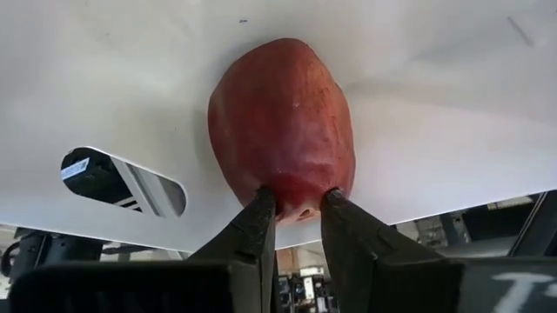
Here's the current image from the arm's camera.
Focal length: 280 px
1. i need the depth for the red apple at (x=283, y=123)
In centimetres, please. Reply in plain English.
Relative to the camera, the red apple at (x=283, y=123) sits at a depth of 9.9 centimetres.
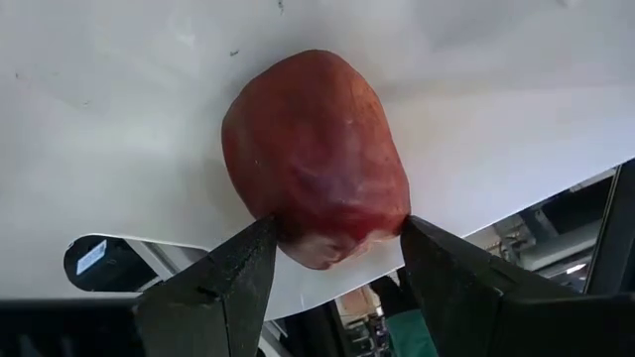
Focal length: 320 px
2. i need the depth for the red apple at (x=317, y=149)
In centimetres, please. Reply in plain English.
Relative to the camera, the red apple at (x=317, y=149) sits at a depth of 9.6 centimetres.
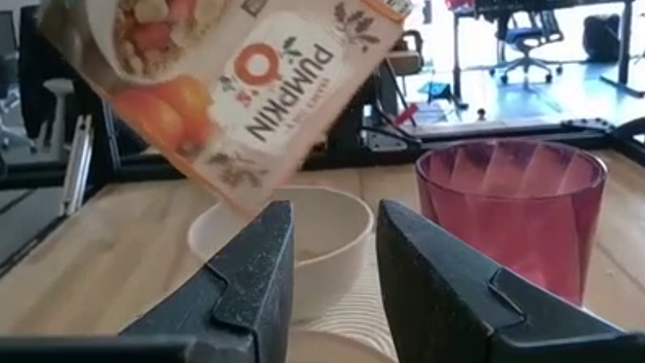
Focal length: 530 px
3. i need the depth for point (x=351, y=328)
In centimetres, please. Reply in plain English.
Relative to the camera, point (x=351, y=328) sits at a depth of 41.7 centimetres.
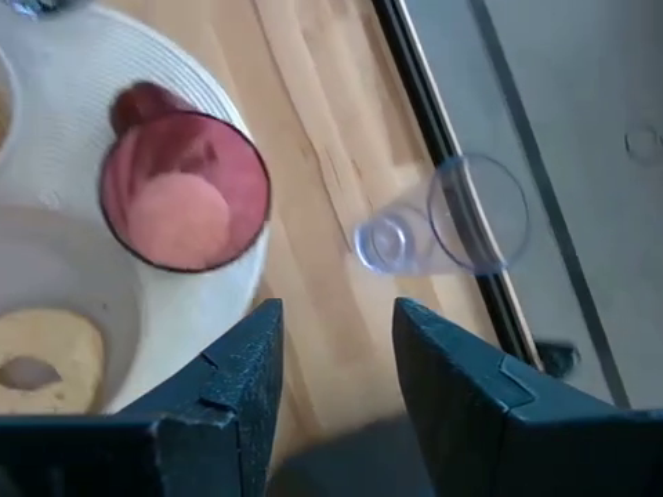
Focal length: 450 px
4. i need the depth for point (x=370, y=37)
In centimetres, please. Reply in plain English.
Relative to the camera, point (x=370, y=37) sits at a depth of 49.5 centimetres.
